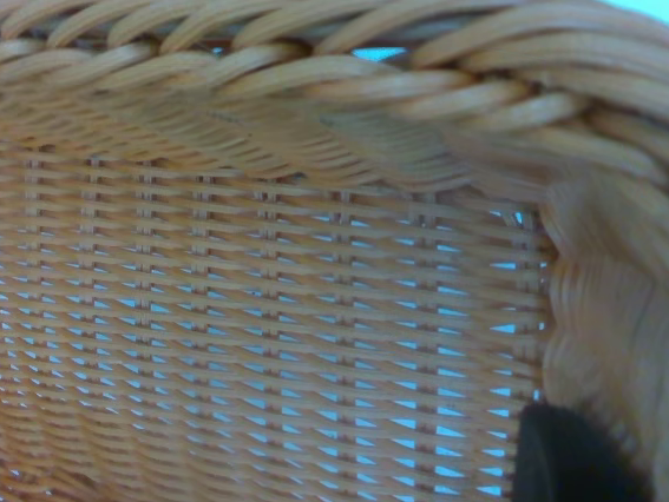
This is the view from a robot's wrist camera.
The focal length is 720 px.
Input: Depth of the point at x=578, y=447 from the viewer?
a. 6 cm
b. 11 cm
Output: b
Input: The point at x=540, y=481 is how far from the camera?
a. 18 cm
b. 11 cm
Output: b
Input: I need the actual distance from the point at x=540, y=481 to the point at x=571, y=484, not the on-screen one. A rough figure will do.
Output: 1 cm
